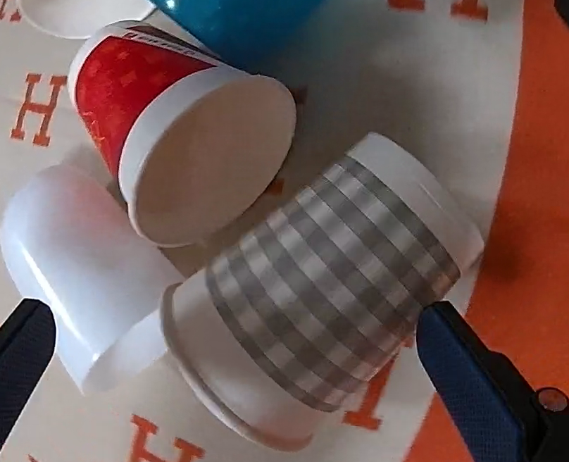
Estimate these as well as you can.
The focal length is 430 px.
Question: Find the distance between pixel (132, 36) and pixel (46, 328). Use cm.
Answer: 11.3 cm.

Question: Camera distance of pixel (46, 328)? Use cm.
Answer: 9.9 cm.

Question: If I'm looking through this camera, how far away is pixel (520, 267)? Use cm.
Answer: 14.9 cm.

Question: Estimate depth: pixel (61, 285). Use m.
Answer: 0.152 m.

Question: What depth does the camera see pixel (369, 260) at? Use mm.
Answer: 111 mm.

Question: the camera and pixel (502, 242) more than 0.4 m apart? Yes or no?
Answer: No.

